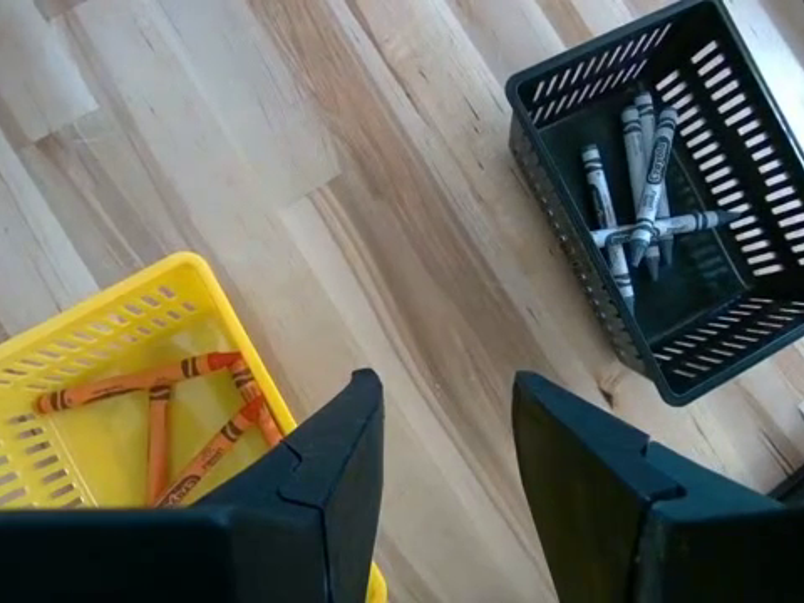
If the end effector should aim straight at the yellow tray at pixel (x=111, y=396), what in-plane move is needed? Answer in a sentence.
=> To aim the arm at the yellow tray at pixel (x=111, y=396), jog it 0.143 m to the left and 0.070 m down.
How far does the arm still need to advance before the fingertips are even with the yellow tray at pixel (x=111, y=396)? Answer in a sentence.
=> Along the tool axis, the yellow tray at pixel (x=111, y=396) sits beyond the tool tip by 0.116 m.
The black tray at pixel (x=711, y=282) closer than 0.4 m to the fingertips?
=> Yes.
